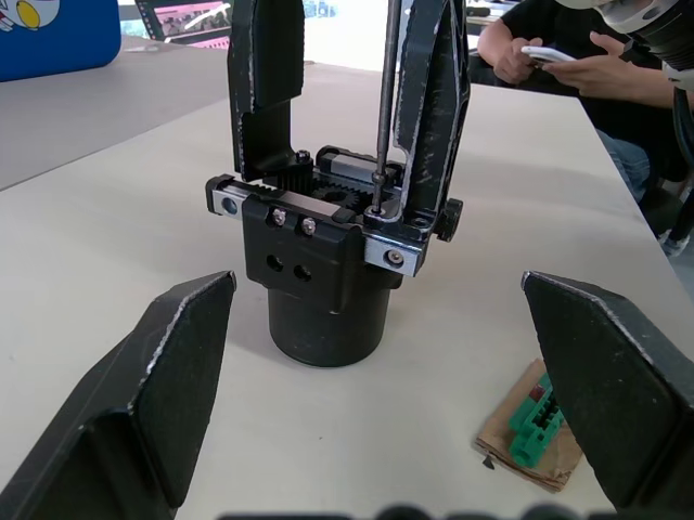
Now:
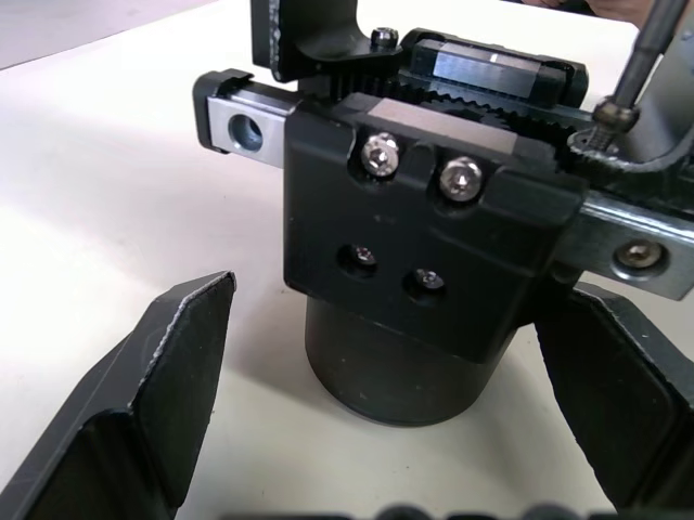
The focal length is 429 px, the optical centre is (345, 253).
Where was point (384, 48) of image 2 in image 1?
[302, 161]
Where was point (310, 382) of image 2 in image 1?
[272, 344]
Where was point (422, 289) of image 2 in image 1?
[304, 275]
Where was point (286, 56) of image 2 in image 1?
[248, 170]
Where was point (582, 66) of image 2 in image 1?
[401, 165]
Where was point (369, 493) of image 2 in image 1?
[297, 394]
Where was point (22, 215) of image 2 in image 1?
[100, 256]
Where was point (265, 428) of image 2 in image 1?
[243, 365]
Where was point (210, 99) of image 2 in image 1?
[213, 190]
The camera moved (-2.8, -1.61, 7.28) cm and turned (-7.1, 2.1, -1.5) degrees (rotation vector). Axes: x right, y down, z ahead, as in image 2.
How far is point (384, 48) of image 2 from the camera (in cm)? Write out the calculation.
Match in image 1: (302, 161)
Lens distortion: small
Corrected for the turn = (302, 161) rotated by (7.1, -2.1, 1.5) degrees = (287, 102)
Parallax in x = 287 - 384 = -97 px
Pixels from centre = 287 - 345 = -58 px
Depth = (focal length × move right - pixels from centre × move ahead) / parallax = (429 × (-2.8) - (-58) × 7.28) / (-97) = (-1201.2 - (-422.24)) / (-97) = -778.96 / (-97) = 8.0 cm
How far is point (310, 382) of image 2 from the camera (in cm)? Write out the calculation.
Match in image 1: (272, 344)
Lens distortion: small
Corrected for the turn = (272, 344) rotated by (7.1, -2.1, 1.5) degrees = (256, 288)
Parallax in y = 288 - 382 = -94 px
Pixels from centre = 288 - 253 = 35 px
Depth = (focal length × move down - pixels from centre × move ahead) / parallax = (429 × (-1.61) - 35 × 7.28) / (-94) = (-690.69 - 254.8) / (-94) = -945.49 / (-94) = 10.1 cm
